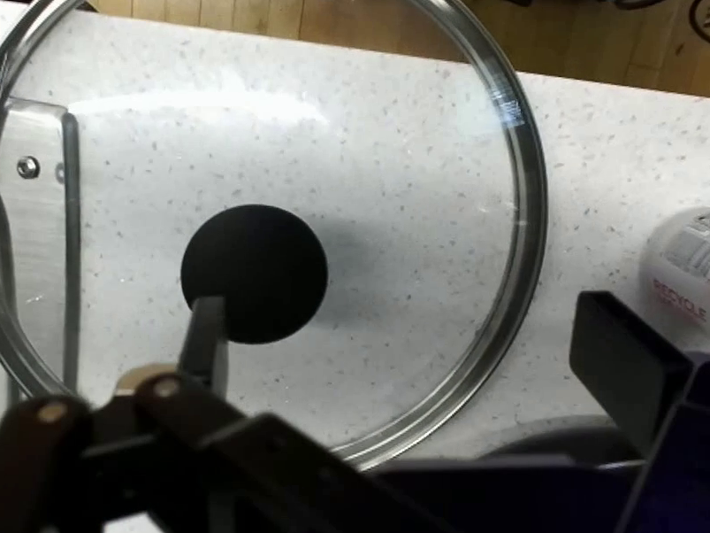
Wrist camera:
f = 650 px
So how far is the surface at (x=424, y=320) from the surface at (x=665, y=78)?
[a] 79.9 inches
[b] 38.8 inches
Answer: b
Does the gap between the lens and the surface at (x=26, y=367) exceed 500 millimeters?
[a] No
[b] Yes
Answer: a
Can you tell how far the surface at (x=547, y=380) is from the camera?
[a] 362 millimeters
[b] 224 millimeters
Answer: a
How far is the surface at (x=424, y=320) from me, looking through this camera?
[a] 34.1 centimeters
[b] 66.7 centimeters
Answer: a
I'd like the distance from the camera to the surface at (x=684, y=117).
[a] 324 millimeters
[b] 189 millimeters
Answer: a
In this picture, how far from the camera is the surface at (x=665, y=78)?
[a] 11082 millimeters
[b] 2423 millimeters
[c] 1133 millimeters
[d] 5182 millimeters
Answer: c
